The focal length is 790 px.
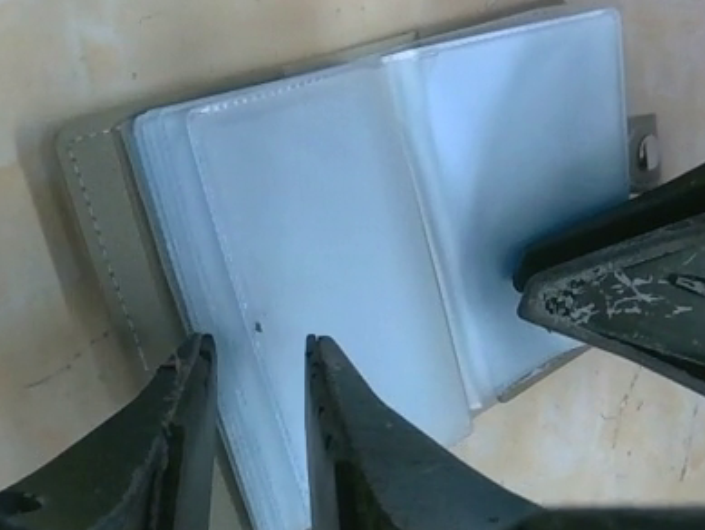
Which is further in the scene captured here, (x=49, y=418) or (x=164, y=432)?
(x=49, y=418)

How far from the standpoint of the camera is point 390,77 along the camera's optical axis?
19.1 centimetres

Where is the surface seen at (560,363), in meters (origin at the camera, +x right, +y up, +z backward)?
(0.060, -0.029, -0.236)

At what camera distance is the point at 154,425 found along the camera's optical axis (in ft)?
0.315

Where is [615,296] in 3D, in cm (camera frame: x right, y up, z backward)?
(6.2, -0.8, -19.7)

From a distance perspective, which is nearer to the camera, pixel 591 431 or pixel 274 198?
pixel 274 198

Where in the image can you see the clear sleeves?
(330,200)

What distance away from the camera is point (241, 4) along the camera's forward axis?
178 millimetres

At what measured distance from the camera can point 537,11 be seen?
0.231 m

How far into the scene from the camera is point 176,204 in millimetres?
157

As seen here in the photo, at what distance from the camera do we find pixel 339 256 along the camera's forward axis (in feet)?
0.601

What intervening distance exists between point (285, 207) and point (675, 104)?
16.6 centimetres

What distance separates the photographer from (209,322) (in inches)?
6.40

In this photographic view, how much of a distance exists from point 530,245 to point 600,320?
0.094ft

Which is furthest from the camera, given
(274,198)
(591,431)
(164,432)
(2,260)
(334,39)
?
(591,431)

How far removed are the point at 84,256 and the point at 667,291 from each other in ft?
0.442

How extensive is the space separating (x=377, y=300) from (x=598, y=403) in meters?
0.102

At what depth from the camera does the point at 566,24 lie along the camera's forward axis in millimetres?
223
